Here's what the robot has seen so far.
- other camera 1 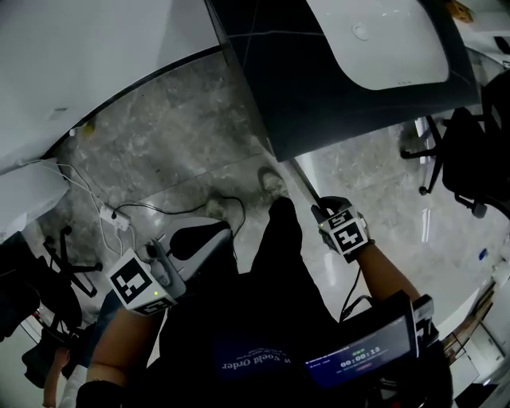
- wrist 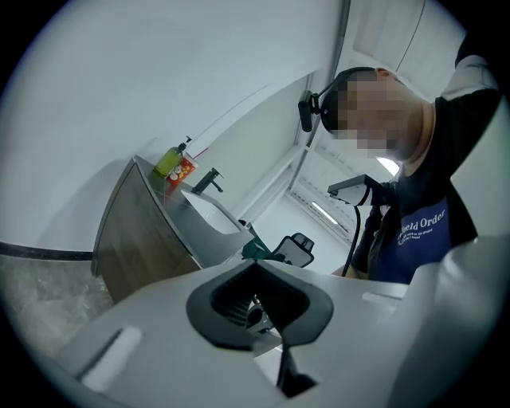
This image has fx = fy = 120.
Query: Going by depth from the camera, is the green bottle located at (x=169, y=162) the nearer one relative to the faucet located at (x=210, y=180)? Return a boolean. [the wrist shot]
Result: true
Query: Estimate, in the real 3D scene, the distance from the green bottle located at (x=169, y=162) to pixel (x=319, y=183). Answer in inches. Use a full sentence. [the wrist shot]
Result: The distance of the green bottle located at (x=169, y=162) from pixel (x=319, y=183) is about 145.3 inches.
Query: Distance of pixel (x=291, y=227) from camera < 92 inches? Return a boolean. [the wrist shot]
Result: false
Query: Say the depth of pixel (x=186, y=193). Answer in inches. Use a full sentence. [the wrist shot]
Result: Along the camera's viewing axis, pixel (x=186, y=193) is 20.6 inches out.
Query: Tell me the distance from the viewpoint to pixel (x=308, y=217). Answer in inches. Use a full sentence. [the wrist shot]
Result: The z-distance from the camera to pixel (x=308, y=217) is 176.1 inches.
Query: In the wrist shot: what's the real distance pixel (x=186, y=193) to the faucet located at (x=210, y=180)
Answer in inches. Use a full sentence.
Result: The Euclidean distance from pixel (x=186, y=193) to the faucet located at (x=210, y=180) measures 7.5 inches.
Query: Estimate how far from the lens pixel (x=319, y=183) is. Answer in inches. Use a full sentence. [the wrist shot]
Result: The depth of pixel (x=319, y=183) is 128.4 inches.
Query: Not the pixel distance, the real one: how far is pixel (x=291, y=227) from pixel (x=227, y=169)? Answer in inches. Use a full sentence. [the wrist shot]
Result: Pixel (x=227, y=169) lies at a distance from pixel (x=291, y=227) of about 155.6 inches.
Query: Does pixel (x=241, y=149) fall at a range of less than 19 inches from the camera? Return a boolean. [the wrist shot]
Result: false
